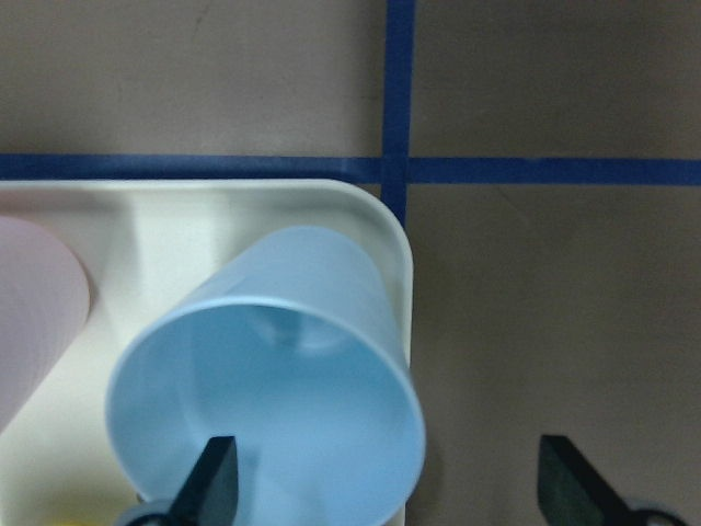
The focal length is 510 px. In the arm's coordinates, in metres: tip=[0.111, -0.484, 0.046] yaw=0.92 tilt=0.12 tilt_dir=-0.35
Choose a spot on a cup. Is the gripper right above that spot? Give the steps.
Cup: at (278, 356)
Where the gripper would land: (392, 447)
Offset right in the image ≈ -0.039 m
Offset up in the image ≈ 0.015 m
Image right, in the arm's axes = (cos(yaw), sin(yaw)) = (cos(0.92), sin(0.92)) = (0.606, 0.796)
Image up, in the arm's axes = (-sin(yaw), cos(yaw)) = (-0.796, 0.606)
Move = offset right * image right + offset up * image up = -0.039 * (0.606, 0.796) + 0.015 * (-0.796, 0.606) = (-0.036, -0.022) m
Goal = tip + move = (0.111, -0.484) + (-0.036, -0.022) = (0.075, -0.506) m
Distance to move = sqrt((-0.036)^2 + (-0.022)^2) = 0.042 m
Lined up (within 0.02 m)? 0.042 >= 0.02, so no
